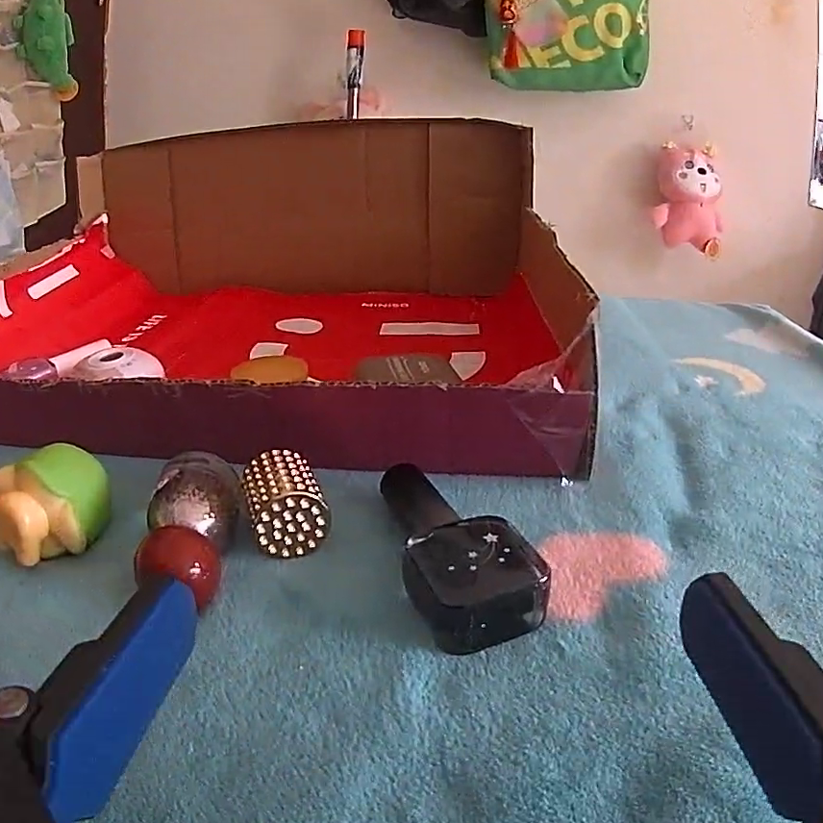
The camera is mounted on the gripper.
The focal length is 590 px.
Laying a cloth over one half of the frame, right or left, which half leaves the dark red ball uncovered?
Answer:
Right.
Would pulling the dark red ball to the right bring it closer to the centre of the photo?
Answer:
Yes.
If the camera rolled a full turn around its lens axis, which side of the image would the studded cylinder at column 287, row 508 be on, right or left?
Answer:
Left.
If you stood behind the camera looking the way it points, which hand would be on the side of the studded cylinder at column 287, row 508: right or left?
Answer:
Left.
